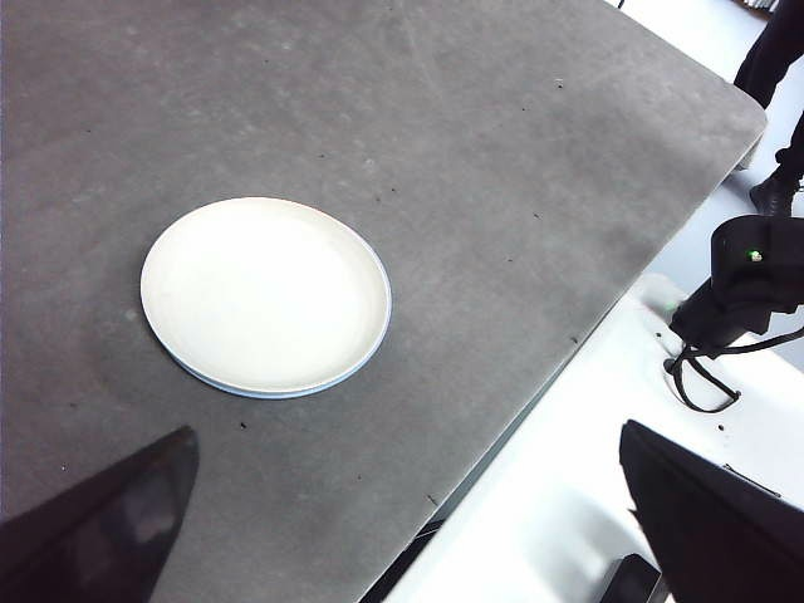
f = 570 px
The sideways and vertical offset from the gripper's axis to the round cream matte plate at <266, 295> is 13.1 centimetres to the left and 10.3 centimetres down.
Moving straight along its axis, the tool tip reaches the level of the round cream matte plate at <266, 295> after 37.8 centimetres.
